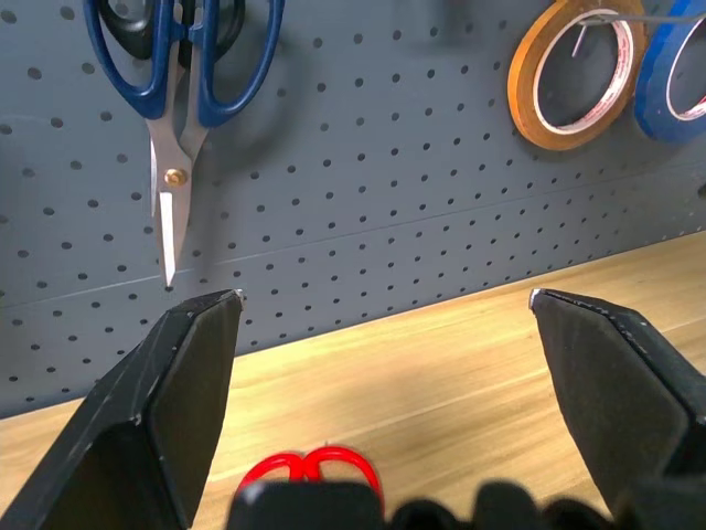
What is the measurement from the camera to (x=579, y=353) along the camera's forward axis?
85 mm

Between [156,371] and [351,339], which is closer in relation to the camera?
[156,371]

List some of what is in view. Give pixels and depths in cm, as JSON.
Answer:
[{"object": "yellow roll", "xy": [575, 73], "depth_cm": 30.6}]

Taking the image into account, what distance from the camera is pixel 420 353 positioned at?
0.35 metres

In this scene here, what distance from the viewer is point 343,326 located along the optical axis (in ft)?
1.26

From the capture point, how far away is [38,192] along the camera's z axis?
9.62 inches

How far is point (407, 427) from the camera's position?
302mm

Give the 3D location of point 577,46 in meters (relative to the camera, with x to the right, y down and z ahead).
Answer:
(0.153, -0.152, 0.294)

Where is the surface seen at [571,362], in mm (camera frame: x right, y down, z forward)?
(45, 19, 88)

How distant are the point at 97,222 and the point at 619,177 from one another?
416 mm

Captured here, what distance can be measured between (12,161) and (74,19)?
84mm

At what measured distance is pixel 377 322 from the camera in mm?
383

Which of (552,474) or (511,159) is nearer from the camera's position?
(552,474)

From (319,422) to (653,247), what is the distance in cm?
39.5

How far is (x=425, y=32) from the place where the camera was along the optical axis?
25.9cm

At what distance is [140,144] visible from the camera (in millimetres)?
245

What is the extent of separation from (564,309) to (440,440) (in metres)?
0.23

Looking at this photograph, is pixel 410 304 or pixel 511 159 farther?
pixel 410 304
